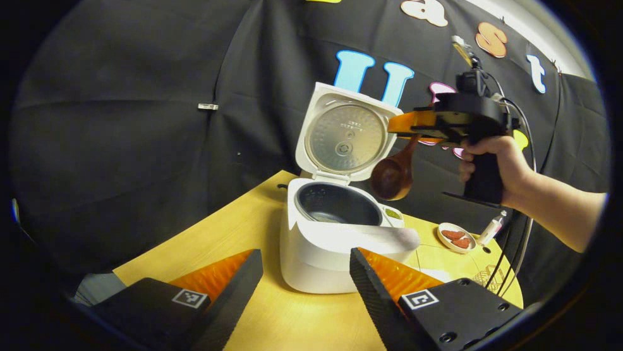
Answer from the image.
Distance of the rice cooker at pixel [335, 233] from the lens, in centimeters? Around 27.3 cm.
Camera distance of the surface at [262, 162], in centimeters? Around 94.0 cm.
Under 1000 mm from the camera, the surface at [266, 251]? Yes.
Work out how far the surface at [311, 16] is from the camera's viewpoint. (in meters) Around 0.656 m.
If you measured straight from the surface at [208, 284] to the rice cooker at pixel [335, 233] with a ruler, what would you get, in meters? Around 0.208 m.
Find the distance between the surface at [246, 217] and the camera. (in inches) Around 20.4 in.
